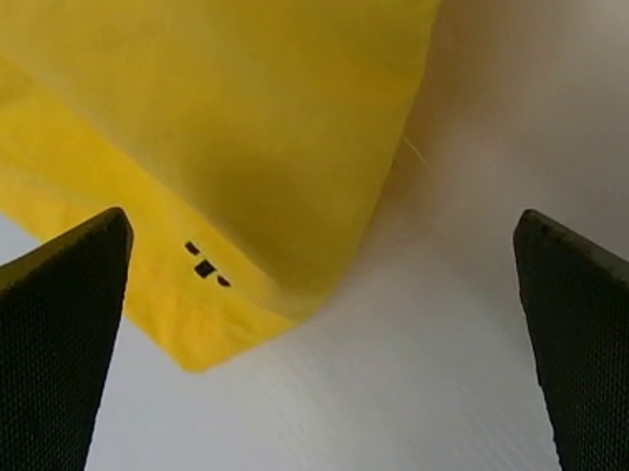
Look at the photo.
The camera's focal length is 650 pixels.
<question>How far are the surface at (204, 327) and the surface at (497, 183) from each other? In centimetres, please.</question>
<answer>13.2 centimetres</answer>
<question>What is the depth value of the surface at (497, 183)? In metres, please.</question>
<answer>0.216 metres</answer>
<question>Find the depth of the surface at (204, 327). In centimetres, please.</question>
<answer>26.6 centimetres</answer>
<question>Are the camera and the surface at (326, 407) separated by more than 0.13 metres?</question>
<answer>Yes</answer>
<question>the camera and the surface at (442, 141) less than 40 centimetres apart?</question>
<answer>Yes</answer>
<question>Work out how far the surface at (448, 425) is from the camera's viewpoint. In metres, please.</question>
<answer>0.224 metres</answer>
